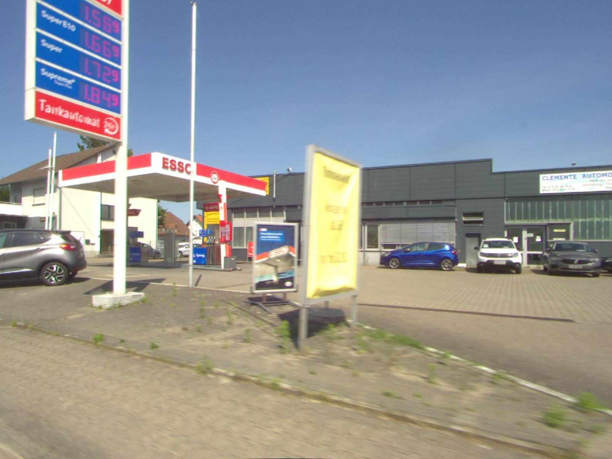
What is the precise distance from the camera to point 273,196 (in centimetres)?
2709

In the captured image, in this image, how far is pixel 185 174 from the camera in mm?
16388

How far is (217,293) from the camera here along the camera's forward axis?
834cm

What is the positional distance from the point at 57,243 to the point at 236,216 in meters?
18.4

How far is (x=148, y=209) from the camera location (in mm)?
37593

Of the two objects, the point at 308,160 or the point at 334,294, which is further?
the point at 334,294

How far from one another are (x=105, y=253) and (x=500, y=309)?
33171mm

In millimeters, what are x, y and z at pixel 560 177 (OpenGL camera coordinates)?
(13818, 2708, -21322)

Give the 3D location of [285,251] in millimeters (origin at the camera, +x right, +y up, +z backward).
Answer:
(-383, -401, -6985)

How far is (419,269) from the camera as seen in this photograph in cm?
2019

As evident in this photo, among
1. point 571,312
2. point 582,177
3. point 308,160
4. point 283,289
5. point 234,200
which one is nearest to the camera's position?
point 308,160

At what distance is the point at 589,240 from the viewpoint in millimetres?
20948

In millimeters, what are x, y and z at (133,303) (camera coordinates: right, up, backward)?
(-3377, -1401, -7143)

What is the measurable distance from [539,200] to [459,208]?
4.07 m

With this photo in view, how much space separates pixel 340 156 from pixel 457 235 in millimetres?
20232

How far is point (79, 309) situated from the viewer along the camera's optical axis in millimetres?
6706

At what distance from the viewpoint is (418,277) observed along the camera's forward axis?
1512cm

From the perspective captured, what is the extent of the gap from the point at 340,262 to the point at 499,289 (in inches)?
332

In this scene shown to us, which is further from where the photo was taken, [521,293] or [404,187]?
[404,187]

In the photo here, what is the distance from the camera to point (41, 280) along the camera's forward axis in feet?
35.1

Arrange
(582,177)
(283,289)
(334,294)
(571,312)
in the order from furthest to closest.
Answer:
(582,177)
(571,312)
(283,289)
(334,294)

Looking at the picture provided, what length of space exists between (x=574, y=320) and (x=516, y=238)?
17.2m

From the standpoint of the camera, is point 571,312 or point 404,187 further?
point 404,187
